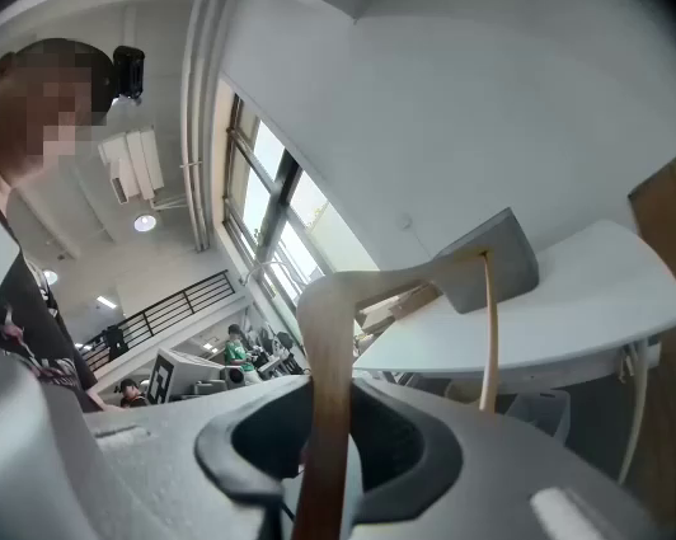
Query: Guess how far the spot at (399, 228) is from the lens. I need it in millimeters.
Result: The camera is 1236 millimeters from the spot at (399, 228).
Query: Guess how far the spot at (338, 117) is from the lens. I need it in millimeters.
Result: The camera is 1186 millimeters from the spot at (338, 117).
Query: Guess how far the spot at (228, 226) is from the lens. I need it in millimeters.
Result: The camera is 4613 millimeters from the spot at (228, 226).
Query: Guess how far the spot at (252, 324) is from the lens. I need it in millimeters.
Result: The camera is 4862 millimeters from the spot at (252, 324).
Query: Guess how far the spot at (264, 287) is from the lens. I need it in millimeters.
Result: The camera is 4285 millimeters from the spot at (264, 287).
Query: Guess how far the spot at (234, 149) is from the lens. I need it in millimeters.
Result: The camera is 3106 millimeters from the spot at (234, 149).
